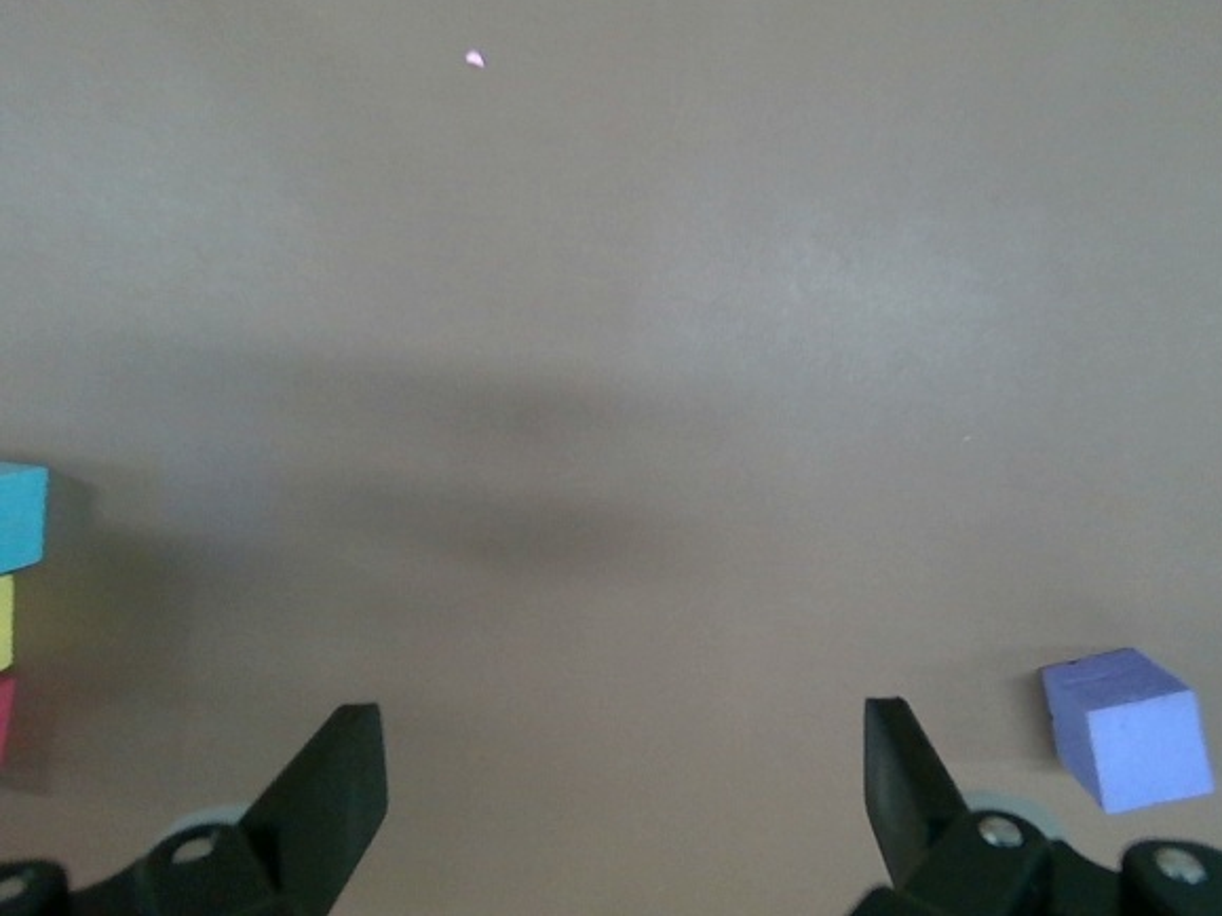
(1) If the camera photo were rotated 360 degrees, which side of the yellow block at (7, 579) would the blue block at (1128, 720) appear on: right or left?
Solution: right
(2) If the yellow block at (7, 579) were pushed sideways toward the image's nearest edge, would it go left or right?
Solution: left
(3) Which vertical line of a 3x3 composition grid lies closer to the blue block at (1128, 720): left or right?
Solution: right
